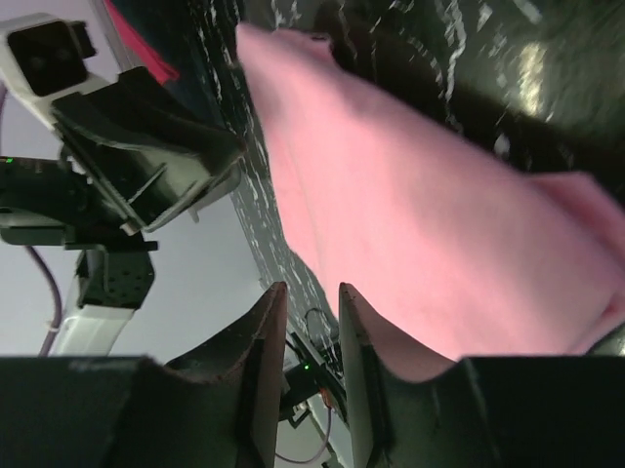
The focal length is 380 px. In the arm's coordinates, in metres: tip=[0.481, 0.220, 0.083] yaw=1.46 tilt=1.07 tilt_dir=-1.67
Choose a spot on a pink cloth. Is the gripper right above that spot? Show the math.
Pink cloth: at (486, 258)
Where the gripper would land: (417, 237)
Gap right in the image ≈ 0.029 m
Gap up in the image ≈ 0.014 m (measured in the arm's xy plane; from this camera angle, the point appears below the landing spot)
Image right, in the arm's axes = (cos(yaw), sin(yaw)) = (cos(1.46), sin(1.46)) = (0.111, 0.994)
Image up, in the arm's axes = (-sin(yaw), cos(yaw)) = (-0.994, 0.111)
Move = gap right * image right + gap up * image up = 0.029 * (0.111, 0.994) + 0.014 * (-0.994, 0.111) = (-0.011, 0.030) m
Target = tip + move = (0.481, 0.220) + (-0.011, 0.030) = (0.470, 0.250) m
Length of the move = sqrt((-0.011)^2 + 0.030^2) = 0.032 m
Lined up (within 0.02 m)? 0.032 >= 0.02, so no
